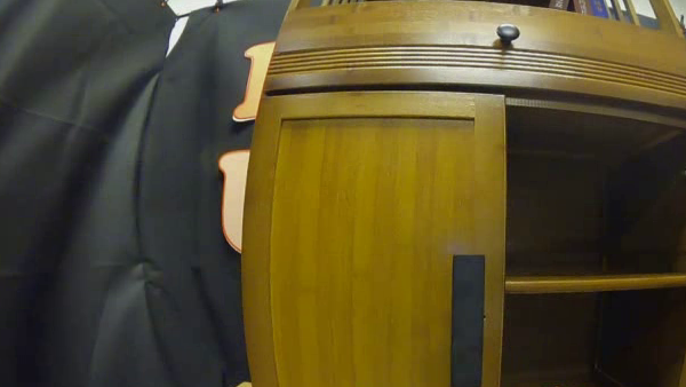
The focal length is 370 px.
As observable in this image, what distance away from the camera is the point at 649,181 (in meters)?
0.43

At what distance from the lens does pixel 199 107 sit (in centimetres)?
107.7

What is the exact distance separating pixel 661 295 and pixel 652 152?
26.5 cm

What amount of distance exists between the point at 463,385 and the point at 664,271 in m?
0.37

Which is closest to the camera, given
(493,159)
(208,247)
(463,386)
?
(463,386)

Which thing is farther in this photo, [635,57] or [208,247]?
[208,247]

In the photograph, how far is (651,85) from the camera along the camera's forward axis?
31.5 cm

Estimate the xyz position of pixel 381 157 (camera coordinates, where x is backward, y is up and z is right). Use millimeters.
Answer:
(-386, 43, 39)

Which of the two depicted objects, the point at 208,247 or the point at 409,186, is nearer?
the point at 409,186

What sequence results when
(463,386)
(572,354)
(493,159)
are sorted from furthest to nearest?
(572,354)
(493,159)
(463,386)

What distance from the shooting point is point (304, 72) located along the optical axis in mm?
424

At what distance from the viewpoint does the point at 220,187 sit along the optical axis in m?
1.02

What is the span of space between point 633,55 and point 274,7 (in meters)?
1.11

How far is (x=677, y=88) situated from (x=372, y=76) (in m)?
0.39

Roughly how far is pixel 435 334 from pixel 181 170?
936 mm

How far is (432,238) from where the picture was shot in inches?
14.24

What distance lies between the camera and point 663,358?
12.77 inches

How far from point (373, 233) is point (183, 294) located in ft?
2.69

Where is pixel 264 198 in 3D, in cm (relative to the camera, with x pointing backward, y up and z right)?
(-40.4, -0.5, -8.8)

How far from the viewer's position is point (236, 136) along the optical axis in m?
1.03

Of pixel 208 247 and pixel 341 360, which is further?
pixel 208 247

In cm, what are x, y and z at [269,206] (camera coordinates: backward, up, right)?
(-40.2, -1.5, -8.3)

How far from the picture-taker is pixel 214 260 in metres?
1.01
